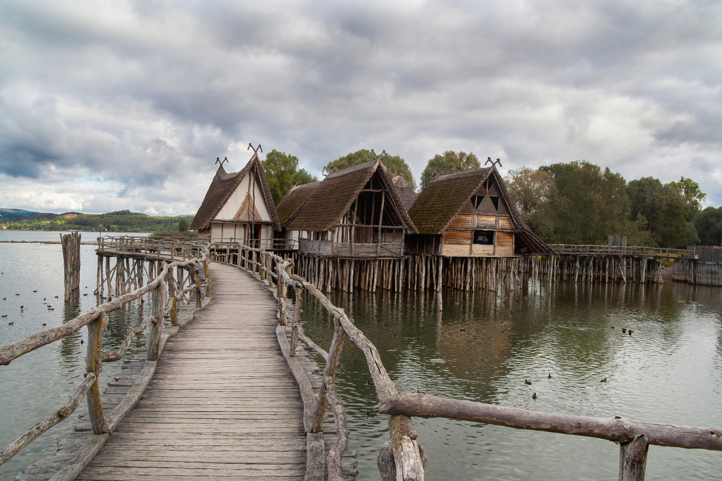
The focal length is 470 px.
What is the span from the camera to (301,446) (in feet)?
12.7

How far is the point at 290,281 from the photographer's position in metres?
7.29

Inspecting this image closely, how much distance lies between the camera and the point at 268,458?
12.1 feet

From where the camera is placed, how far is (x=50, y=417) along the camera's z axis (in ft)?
10.3

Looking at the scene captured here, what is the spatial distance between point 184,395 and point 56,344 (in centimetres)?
1093

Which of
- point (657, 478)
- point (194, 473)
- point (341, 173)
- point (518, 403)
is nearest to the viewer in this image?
point (194, 473)

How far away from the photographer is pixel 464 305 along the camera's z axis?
22.0 m

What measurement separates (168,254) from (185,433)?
1851 centimetres

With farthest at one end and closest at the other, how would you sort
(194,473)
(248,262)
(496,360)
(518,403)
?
(248,262) → (496,360) → (518,403) → (194,473)

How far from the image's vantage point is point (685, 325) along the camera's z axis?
19.3m

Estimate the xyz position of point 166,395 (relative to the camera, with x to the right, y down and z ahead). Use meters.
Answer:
(-1.97, 1.57, 4.80)

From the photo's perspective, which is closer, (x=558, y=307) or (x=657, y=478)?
(x=657, y=478)

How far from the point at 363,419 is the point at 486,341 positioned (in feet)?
25.1

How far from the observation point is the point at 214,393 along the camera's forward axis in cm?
496

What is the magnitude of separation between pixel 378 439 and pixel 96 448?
4.97 meters

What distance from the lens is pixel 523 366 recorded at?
1238cm

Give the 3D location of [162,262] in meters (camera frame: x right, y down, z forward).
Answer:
(-8.67, 0.98, 20.72)

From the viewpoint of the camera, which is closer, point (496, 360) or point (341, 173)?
point (496, 360)

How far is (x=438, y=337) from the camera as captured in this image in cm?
1511

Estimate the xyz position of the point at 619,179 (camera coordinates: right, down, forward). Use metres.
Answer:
(23.53, -5.54, 43.22)

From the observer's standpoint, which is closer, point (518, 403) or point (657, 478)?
point (657, 478)

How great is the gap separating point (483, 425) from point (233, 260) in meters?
21.1

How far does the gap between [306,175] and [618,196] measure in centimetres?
3106
